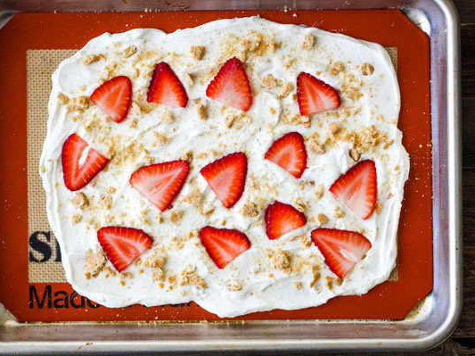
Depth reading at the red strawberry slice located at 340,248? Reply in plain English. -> 48.2 centimetres, roughly.
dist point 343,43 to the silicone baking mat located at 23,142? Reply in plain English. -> Approximately 22.7 centimetres.
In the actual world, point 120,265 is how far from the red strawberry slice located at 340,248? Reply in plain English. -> Somewhere around 14.8 centimetres.
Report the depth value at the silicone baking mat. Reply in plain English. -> I'd say 48.9 centimetres.
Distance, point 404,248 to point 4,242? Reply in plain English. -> Just about 27.3 centimetres.
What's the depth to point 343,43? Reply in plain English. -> Estimated at 48.5 centimetres.
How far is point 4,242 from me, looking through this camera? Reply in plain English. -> 48.9 centimetres.
